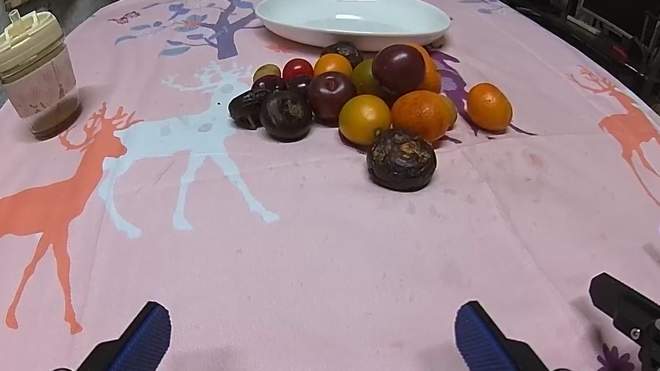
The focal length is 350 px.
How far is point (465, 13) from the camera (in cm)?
49.7
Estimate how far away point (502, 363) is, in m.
0.07
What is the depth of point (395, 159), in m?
0.21
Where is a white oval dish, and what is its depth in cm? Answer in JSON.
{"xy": [368, 18], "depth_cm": 45.1}
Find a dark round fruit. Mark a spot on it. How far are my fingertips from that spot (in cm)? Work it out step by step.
Where the fingertips would meet: at (311, 300), depth ~ 13.1 cm
Dark round fruit: at (400, 159), depth ~ 20.5 cm
Forward = object depth - fingertip depth = 20.5 - 13.1 = 7.4 cm
Right of the fingertips ~ 5.4 cm
Down from the fingertips ~ -6.5 cm
Distance = sqrt(forward**2 + right**2 + down**2) = sqrt(7.4**2 + 5.4**2 + (-6.5)**2) = 11.2 cm
